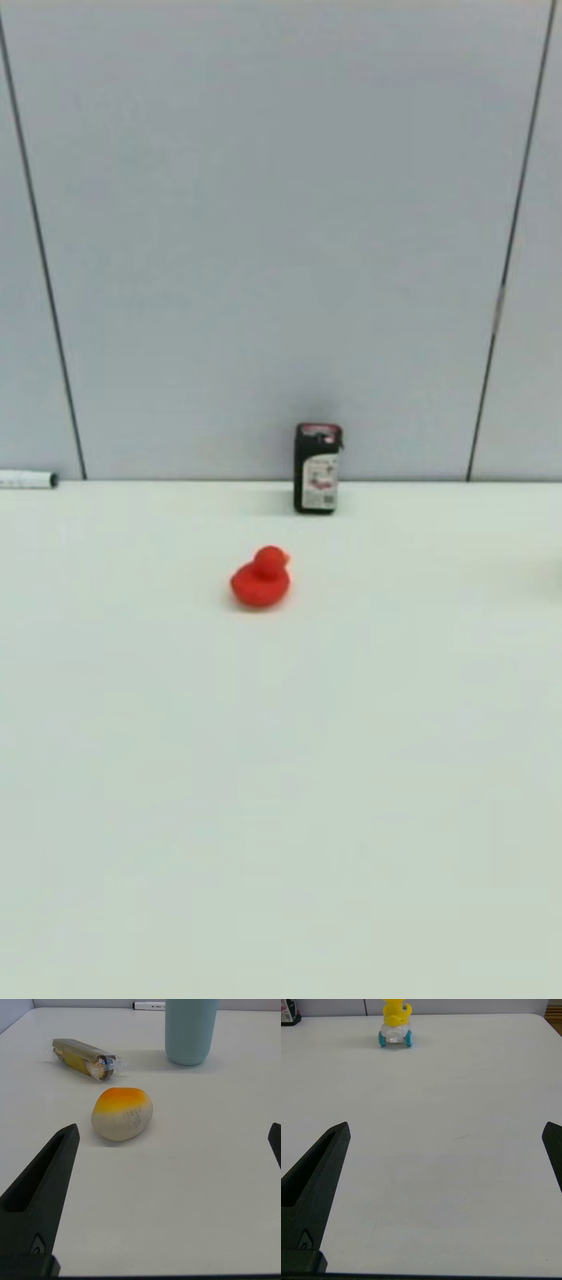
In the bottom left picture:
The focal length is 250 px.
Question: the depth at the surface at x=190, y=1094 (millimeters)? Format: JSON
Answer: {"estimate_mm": 320}

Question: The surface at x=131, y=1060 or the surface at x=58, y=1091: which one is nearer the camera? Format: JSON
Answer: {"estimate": "surface at x=58, y=1091"}

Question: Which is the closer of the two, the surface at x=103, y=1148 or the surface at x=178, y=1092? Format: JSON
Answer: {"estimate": "surface at x=103, y=1148"}

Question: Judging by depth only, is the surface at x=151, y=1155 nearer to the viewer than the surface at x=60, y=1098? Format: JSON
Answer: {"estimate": true}

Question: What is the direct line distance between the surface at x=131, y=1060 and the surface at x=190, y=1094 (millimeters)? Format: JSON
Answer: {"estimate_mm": 129}

